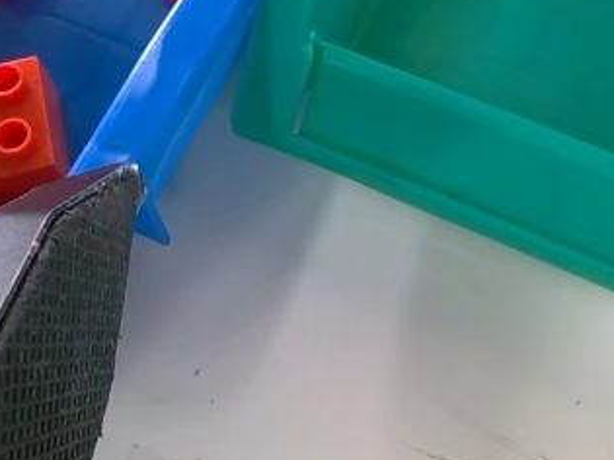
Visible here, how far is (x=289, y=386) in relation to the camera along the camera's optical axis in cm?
19.1

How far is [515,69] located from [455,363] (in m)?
0.094

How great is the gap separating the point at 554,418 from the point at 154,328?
0.330 ft

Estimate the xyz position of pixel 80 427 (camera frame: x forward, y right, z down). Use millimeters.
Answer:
(79, -23, 20)

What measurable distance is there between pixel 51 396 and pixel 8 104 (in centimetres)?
13.0

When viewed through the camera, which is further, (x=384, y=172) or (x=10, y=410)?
(x=384, y=172)

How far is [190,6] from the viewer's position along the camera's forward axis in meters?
0.152

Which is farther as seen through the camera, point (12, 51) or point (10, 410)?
point (12, 51)

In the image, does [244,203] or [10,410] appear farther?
[244,203]

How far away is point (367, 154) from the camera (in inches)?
8.00

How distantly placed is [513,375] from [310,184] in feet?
0.232

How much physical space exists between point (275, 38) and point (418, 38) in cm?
6.9

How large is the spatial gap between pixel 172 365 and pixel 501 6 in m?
0.149

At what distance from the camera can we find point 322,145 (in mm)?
206

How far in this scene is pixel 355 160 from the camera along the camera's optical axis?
0.206 m

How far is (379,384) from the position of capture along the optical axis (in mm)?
193

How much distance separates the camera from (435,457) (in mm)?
190

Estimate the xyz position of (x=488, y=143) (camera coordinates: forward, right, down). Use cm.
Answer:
(18.7, 4.4, -2.1)

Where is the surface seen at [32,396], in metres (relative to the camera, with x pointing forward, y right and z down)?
(0.067, -0.024, 0.014)

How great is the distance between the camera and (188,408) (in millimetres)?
188

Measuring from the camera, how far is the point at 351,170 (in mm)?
208
